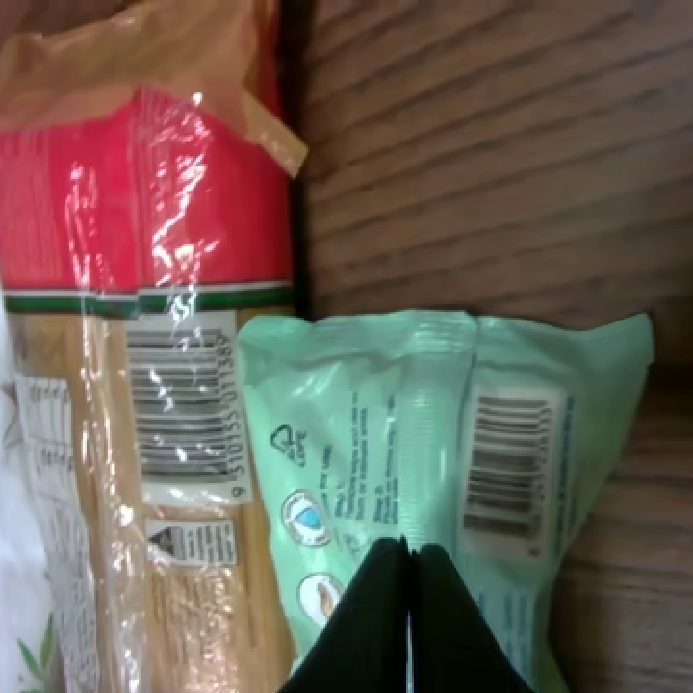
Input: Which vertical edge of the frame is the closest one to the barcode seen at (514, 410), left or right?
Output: right
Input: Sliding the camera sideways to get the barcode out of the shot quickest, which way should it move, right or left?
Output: left
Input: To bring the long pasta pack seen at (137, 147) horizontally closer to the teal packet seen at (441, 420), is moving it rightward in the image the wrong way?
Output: no
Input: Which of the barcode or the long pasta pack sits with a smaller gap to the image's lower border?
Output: the barcode
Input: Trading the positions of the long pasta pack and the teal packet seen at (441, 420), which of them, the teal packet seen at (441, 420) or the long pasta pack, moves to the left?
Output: the teal packet
